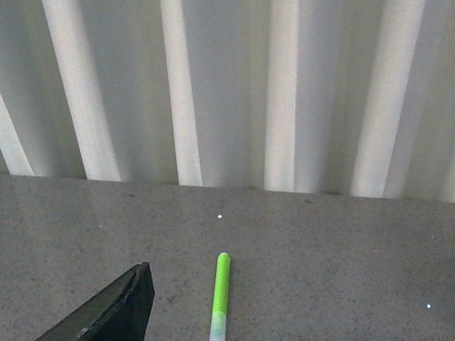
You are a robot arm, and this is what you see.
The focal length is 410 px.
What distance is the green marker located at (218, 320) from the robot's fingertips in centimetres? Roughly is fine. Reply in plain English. I estimate 36 centimeters.
